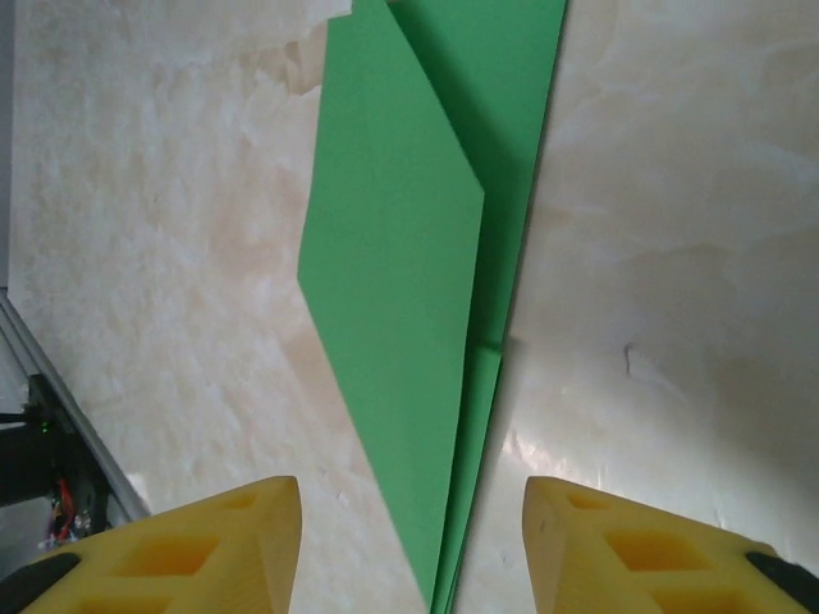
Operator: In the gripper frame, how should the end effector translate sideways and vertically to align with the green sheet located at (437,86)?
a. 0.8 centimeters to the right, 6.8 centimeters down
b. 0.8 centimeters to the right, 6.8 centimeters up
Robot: b
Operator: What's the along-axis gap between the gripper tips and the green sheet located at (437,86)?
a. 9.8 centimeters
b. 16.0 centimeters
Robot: a
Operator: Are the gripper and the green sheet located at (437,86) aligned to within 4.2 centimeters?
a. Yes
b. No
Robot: b
